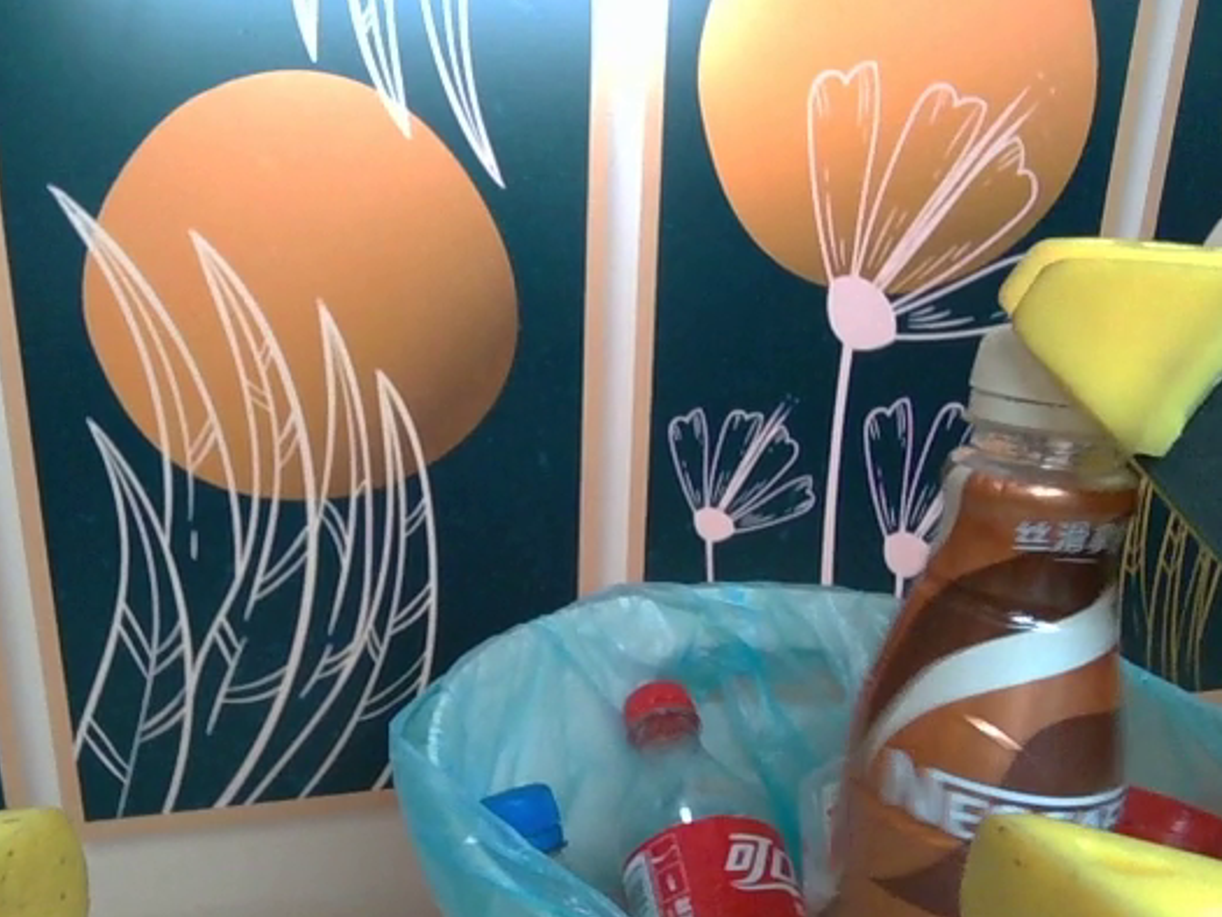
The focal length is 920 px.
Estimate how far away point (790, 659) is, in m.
0.404
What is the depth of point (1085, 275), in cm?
16.2
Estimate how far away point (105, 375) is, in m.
0.490
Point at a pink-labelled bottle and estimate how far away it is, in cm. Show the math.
Position in the image: (708, 871)
Edge pixels: (626, 863), (780, 838)
Size in pixels = √((780 − 626)² + (863 − 838)²) = 156 px
Actual size ≈ 5.6 cm
Depth = focal length × actual size / size in pixels = 920 × 5.6 / 156 = 33.0 cm
